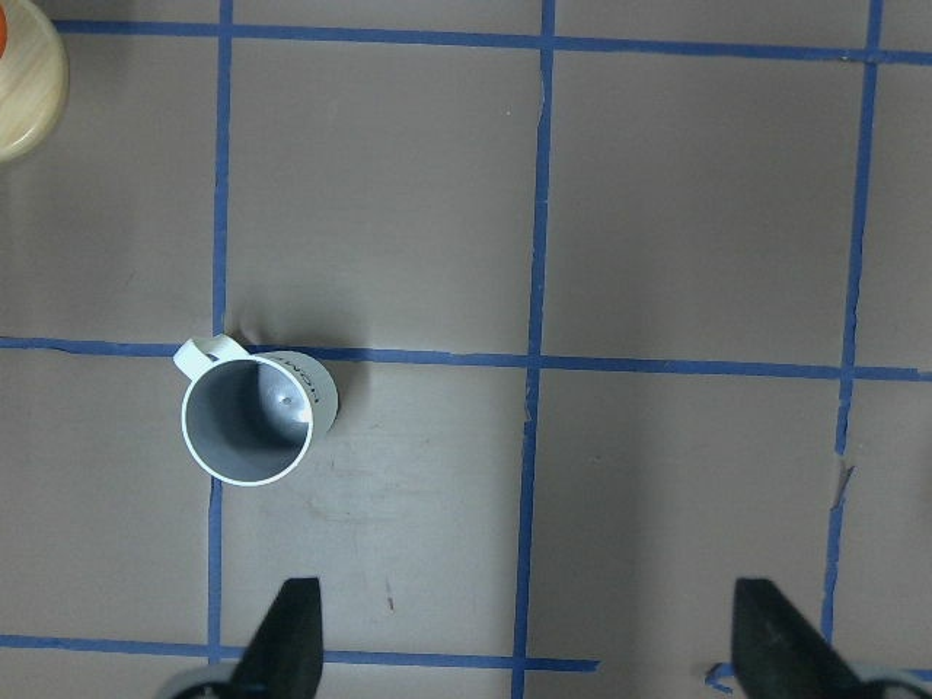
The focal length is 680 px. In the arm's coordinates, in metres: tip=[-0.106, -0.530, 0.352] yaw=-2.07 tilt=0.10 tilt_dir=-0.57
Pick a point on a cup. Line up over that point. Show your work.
Cup: at (254, 408)
Spot straight below the gripper: (487, 417)
Gap right in the image ≈ -0.182 m
Gap up in the image ≈ 0.011 m
Image right, in the arm's axes = (cos(yaw), sin(yaw)) = (cos(-2.07), sin(-2.07)) = (-0.479, -0.878)
Image up, in the arm's axes = (-sin(yaw), cos(yaw)) = (0.878, -0.479)
Move = gap right × image right + gap up × image up = -0.182 × (-0.479, -0.878) + 0.011 × (0.878, -0.479) = (0.097, 0.155) m
Target = tip + move = (-0.106, -0.530) + (0.097, 0.155) = (-0.009, -0.375) m
Length of the move = √(0.097² + 0.155²) = 0.183 m
Lined up already (within 0.02 m)? 0.183 ≥ 0.02, so no
